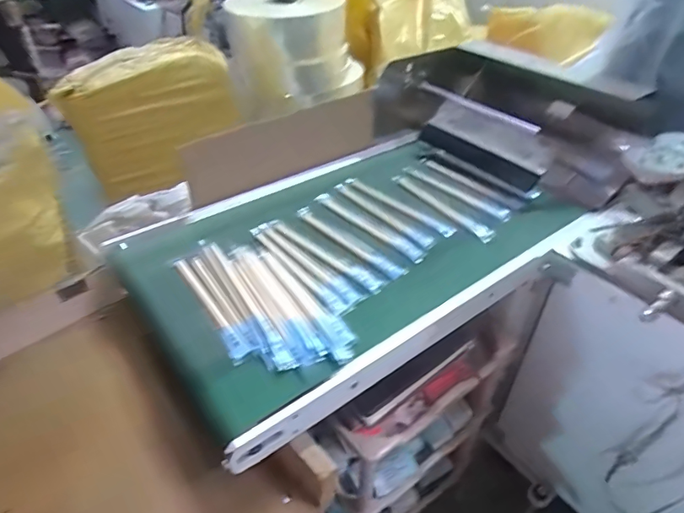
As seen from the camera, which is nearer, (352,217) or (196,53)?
(352,217)

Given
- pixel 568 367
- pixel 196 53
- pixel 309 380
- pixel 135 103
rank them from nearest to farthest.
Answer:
pixel 309 380, pixel 568 367, pixel 135 103, pixel 196 53

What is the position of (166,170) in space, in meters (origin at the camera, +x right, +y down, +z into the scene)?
(-0.464, -0.229, 1.242)

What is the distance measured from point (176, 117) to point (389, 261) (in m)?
0.772

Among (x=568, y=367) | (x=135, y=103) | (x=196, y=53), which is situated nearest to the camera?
(x=568, y=367)

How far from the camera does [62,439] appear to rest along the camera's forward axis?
0.605 meters

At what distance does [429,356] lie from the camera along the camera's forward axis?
0.655m

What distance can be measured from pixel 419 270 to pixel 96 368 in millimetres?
498

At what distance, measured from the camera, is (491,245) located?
0.747m

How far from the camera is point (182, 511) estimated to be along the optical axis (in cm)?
54.3

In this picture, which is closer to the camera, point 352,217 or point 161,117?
point 352,217

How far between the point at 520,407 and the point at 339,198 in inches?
21.47

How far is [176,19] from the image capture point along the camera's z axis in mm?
2093

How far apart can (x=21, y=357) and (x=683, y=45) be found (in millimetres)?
1176

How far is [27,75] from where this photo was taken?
7.550ft

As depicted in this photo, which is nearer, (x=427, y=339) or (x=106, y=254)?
(x=427, y=339)

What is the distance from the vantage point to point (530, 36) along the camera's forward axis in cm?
164.8

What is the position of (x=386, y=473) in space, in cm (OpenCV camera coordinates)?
(7.4, 36.3, 79.6)

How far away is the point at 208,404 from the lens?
53.3 cm

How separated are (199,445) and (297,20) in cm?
134.4

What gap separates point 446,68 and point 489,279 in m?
0.555

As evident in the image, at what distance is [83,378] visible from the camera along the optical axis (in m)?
0.679

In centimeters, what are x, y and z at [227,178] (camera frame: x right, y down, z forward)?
(-28.4, -19.3, 116.7)
